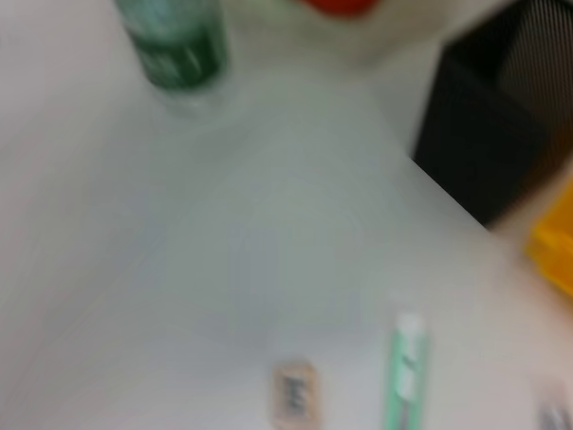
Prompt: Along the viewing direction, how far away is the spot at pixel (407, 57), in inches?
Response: around 15.9 inches

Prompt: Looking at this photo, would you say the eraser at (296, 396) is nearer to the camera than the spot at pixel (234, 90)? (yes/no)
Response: yes

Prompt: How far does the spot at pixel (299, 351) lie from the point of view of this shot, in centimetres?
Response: around 32.0 centimetres

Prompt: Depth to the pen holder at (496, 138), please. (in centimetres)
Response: around 29.0 centimetres

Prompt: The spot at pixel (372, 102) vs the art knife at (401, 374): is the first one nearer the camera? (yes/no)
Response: no

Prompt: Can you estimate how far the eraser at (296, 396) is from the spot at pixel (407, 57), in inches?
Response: around 9.5 inches

